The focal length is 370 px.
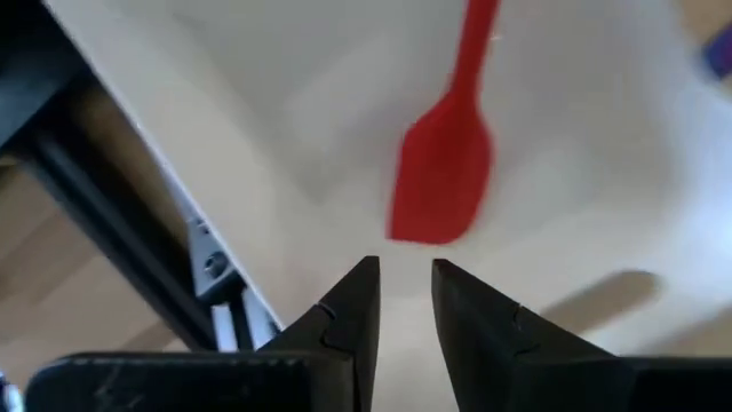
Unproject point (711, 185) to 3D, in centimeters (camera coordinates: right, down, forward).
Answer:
(15.8, -1.1, 16.8)

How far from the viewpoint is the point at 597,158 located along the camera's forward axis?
0.550ft

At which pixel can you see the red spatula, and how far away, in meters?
(444,172), 0.167 meters

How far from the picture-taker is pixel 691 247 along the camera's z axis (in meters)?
0.175

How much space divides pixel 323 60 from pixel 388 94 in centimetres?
3.2

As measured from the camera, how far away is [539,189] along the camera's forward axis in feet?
0.563

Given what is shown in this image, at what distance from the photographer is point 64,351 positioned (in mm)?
202

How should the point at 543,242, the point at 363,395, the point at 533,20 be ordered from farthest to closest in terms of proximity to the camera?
the point at 543,242
the point at 533,20
the point at 363,395

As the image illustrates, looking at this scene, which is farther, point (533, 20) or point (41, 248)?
point (41, 248)

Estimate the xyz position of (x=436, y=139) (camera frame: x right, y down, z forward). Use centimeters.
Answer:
(3.0, -3.1, 16.4)

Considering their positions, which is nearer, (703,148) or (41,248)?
(703,148)

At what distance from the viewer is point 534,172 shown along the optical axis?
0.557ft

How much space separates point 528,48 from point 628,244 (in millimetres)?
104

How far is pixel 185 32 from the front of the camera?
0.152 m

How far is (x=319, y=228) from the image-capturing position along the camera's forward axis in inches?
6.59

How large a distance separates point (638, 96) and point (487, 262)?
0.099 meters

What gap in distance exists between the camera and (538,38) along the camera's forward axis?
15.8 centimetres

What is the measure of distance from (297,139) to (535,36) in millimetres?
112
